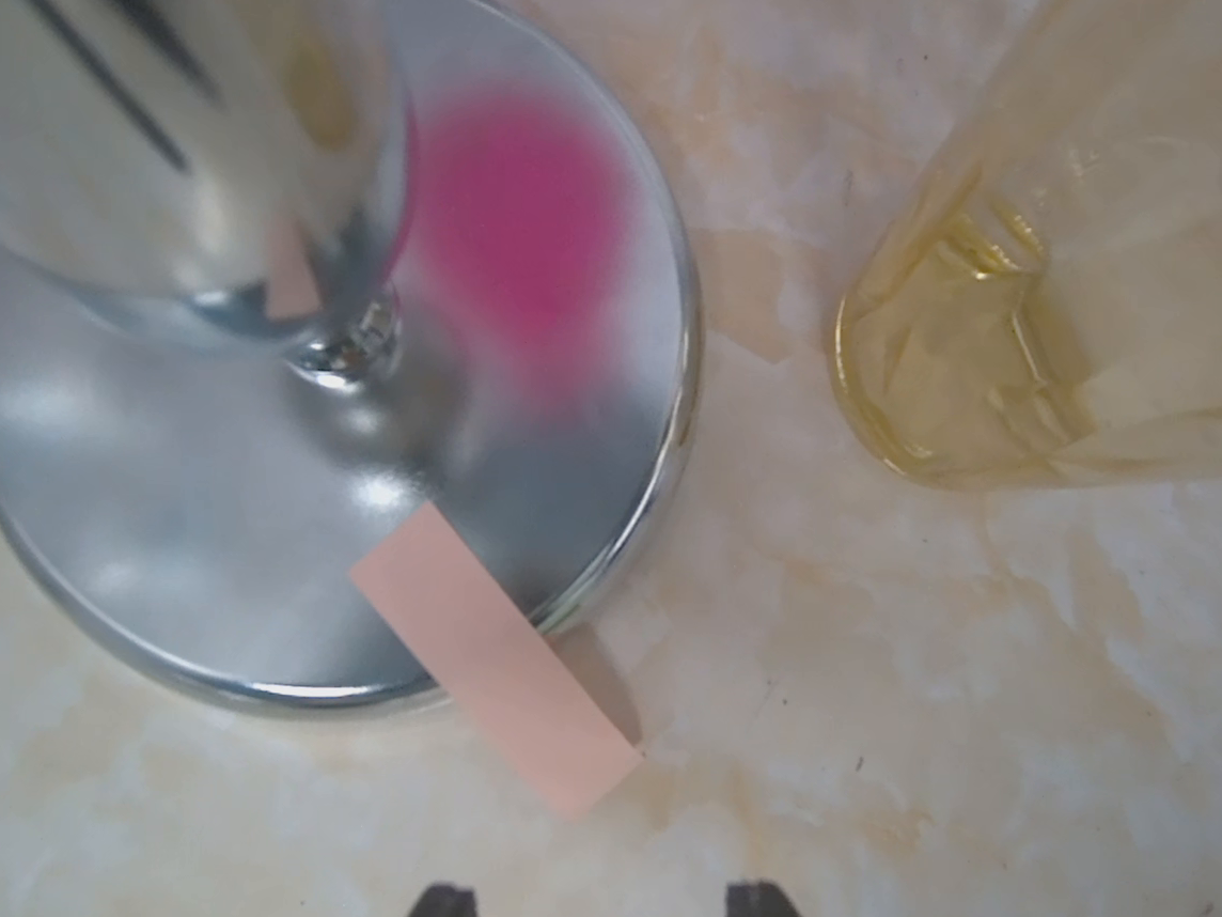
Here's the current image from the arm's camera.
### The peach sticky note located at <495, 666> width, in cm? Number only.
1.9

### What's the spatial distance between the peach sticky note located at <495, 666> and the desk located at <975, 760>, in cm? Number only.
11.0

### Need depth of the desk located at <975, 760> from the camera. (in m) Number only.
0.161

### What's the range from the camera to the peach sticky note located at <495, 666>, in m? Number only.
0.140

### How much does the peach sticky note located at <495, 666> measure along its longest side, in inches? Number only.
2.6

